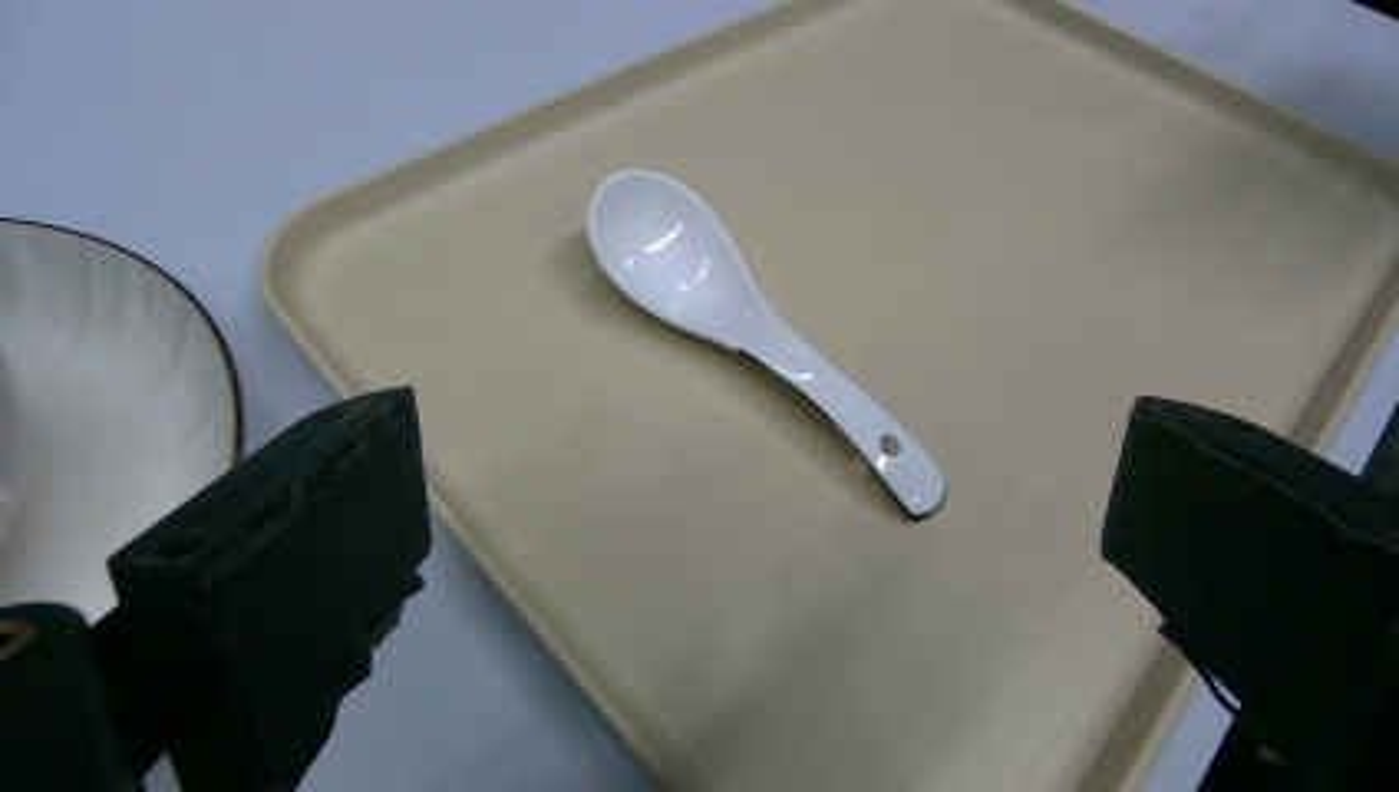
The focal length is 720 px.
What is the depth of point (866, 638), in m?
0.173
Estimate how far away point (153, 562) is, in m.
0.055
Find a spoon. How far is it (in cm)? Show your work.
Pixel: (661, 245)
Opposite edges: (602, 185), (929, 512)
Apparent size = √((929 − 602)² + (512 − 185)²) = 462 px
True size ≈ 13.6 cm
Depth = focal length × true size ÷ apparent size = 720 × 13.6 ÷ 462 = 21.2 cm
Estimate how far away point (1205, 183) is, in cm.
29.7
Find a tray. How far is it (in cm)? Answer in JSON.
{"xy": [1057, 235], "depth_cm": 26.9}
